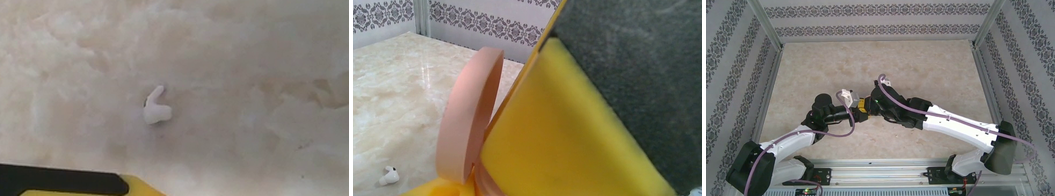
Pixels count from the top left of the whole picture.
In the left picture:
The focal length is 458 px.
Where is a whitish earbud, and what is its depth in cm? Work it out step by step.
Pixel: (157, 106)
Endpoints: (150, 92), (161, 122)
Apparent span = √((161 − 150)² + (122 − 92)²) = 32 px
True span ≈ 2.5 cm
Depth = focal length × true span ÷ apparent span = 458 × 2.5 ÷ 32 = 35.8 cm
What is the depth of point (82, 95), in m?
0.412
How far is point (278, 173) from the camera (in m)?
0.305
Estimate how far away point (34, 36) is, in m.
0.465
